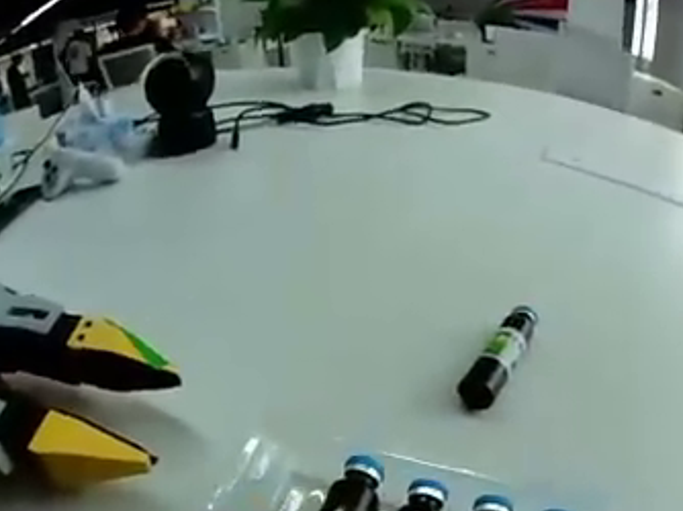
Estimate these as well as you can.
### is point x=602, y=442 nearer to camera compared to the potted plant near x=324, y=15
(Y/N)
Y.

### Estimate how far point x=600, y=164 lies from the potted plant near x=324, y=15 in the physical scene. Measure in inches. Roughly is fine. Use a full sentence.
The direct distance between the potted plant near x=324, y=15 and point x=600, y=164 works out to 22 inches.

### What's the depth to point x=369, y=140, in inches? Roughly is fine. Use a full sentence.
The camera sees point x=369, y=140 at a depth of 21 inches.

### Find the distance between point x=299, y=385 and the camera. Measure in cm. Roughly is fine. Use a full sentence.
From the viewpoint of this photo, point x=299, y=385 is 20 centimetres away.

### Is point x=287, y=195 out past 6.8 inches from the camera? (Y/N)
Y.

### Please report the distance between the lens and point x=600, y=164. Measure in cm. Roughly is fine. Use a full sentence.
Point x=600, y=164 appears at a camera distance of 48 centimetres.

